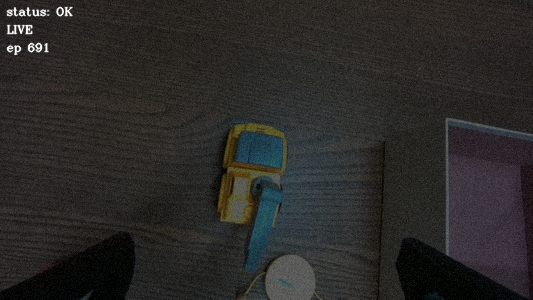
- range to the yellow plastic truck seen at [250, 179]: 22.2 centimetres.
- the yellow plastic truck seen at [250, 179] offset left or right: Left 1.4 centimetres.
